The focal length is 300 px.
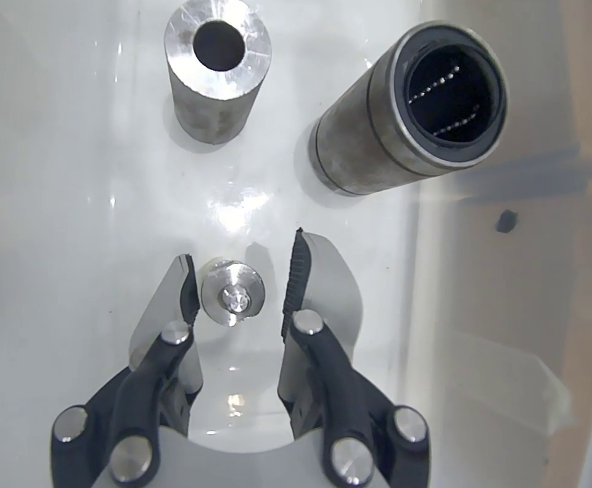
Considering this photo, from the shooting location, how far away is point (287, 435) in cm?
16.8

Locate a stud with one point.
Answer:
[233, 301]

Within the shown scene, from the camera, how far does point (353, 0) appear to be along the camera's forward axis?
0.17m

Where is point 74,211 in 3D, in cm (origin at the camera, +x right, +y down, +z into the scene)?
(-10.8, -1.6, 13.0)

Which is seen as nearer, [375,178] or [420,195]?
[375,178]

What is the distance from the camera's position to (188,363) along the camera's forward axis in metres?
0.08

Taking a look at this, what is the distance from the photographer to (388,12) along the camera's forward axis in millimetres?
179

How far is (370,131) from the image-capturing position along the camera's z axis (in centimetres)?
11.1

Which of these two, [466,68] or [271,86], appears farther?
[271,86]

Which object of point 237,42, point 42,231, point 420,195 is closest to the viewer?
point 237,42

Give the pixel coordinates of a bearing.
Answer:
(414, 106)

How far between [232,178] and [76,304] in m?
0.10

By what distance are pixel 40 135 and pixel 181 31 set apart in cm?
8.8

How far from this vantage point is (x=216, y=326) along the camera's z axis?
0.15 metres

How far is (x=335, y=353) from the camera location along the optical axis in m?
0.08

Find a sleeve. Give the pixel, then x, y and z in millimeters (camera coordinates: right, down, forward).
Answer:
(216, 79), at (-28, -58, 102)

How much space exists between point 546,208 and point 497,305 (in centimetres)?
4.5

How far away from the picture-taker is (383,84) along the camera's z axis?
0.329 feet

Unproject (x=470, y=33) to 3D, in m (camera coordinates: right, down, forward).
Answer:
(0.060, -0.073, 0.107)
